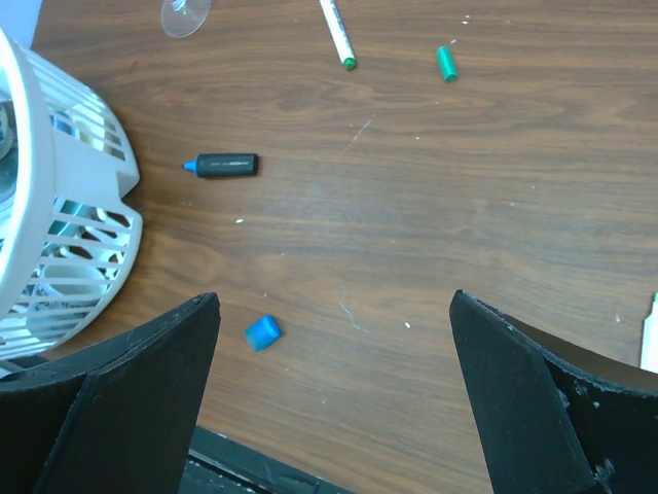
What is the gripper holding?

Nothing

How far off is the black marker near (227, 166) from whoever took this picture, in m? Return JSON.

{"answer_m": 0.441}

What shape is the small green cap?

Cylindrical

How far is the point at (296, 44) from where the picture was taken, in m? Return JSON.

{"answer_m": 0.444}

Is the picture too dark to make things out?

No, it's well lit

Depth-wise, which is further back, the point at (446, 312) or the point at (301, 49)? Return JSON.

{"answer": "point at (301, 49)"}

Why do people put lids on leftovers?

Lids help keep the food fresh and stop it from spilling or drying out.

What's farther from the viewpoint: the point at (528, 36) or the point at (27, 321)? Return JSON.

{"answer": "point at (27, 321)"}

